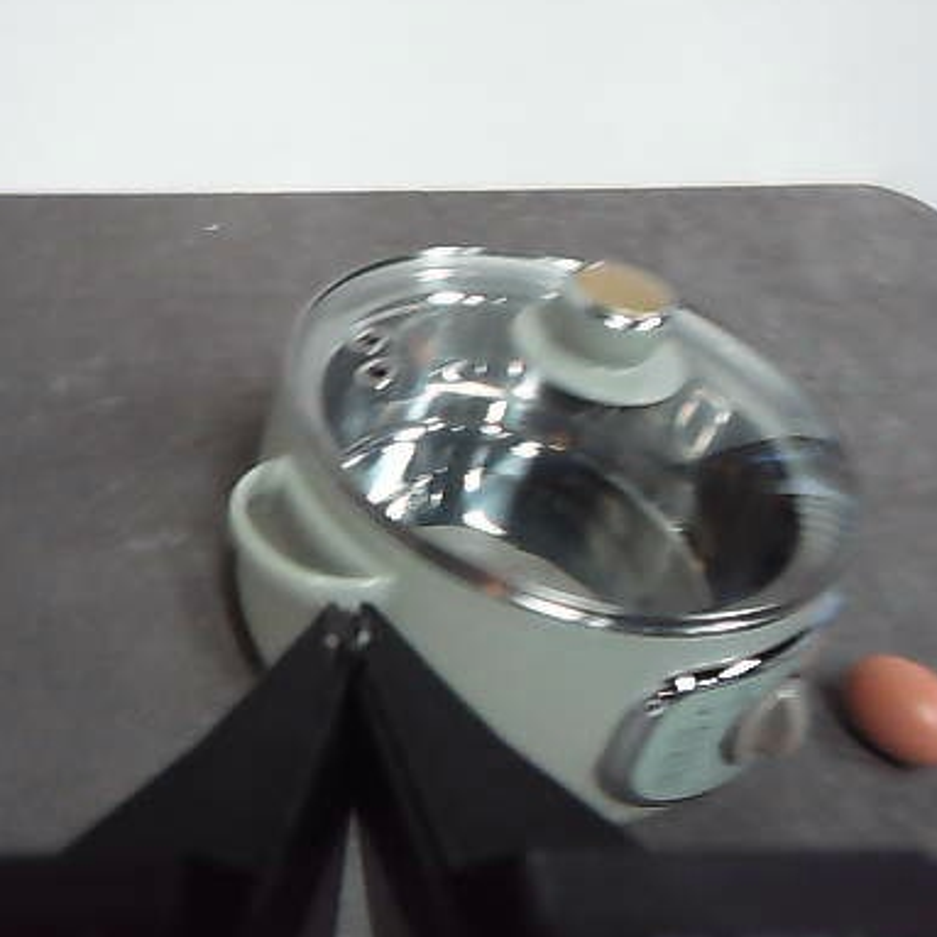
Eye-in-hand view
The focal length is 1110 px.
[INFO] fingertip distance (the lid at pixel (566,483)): 0.426 metres
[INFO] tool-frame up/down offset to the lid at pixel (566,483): 0.149 metres down
